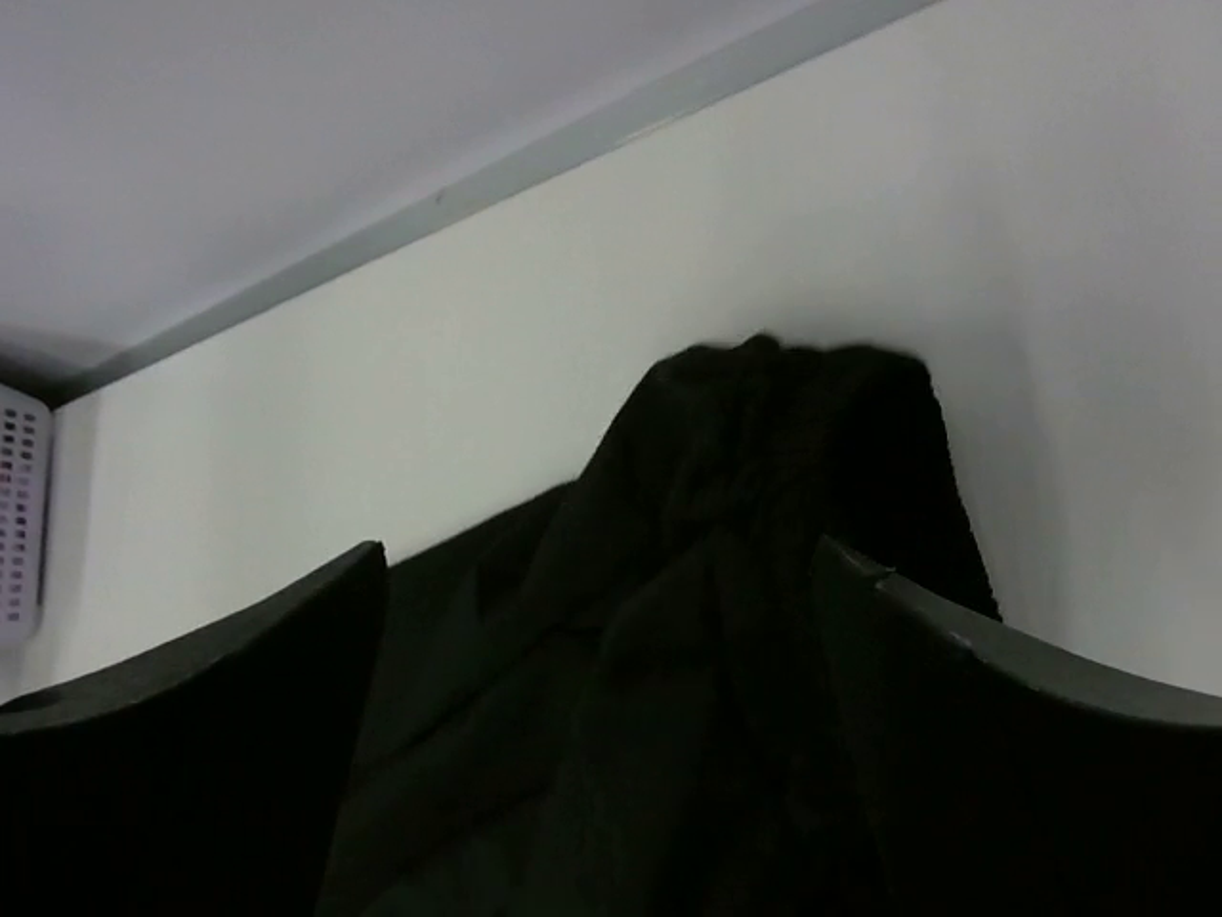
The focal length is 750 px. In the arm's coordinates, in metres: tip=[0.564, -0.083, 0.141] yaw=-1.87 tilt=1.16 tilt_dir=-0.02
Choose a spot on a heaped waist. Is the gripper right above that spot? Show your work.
Heaped waist: pixel (764, 554)
Spot straight below the gripper: (779, 586)
Offset right in the picture ≈ -0.004 m
Offset up in the picture ≈ 0.010 m
Picture right, in the arm's axes = (cos(yaw), sin(yaw)) = (cos(-1.87), sin(-1.87)) = (-0.295, -0.956)
Picture up, in the arm's axes = (-sin(yaw), cos(yaw)) = (0.956, -0.295)
Move = offset right × picture right + offset up × picture up = -0.004 × (-0.295, -0.956) + 0.010 × (0.956, -0.295) = (0.011, 0.001) m
Target = tip + move = (0.564, -0.083) + (0.011, 0.001) = (0.575, -0.082) m
Length of the move = √(0.011² + 0.001²) = 0.011 m
Lined up (within 0.02 m)? 0.011 < 0.02, so yes
